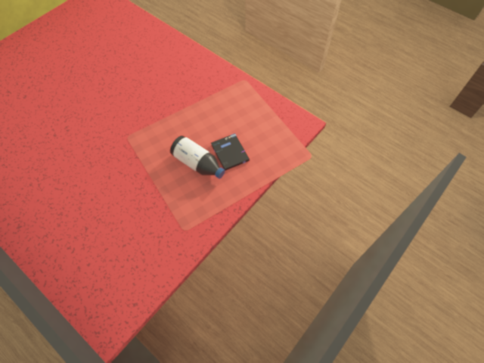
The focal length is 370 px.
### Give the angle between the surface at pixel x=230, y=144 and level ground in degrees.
about 0°

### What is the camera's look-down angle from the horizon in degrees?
about 61°

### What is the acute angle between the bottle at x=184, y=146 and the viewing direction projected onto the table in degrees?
about 53°

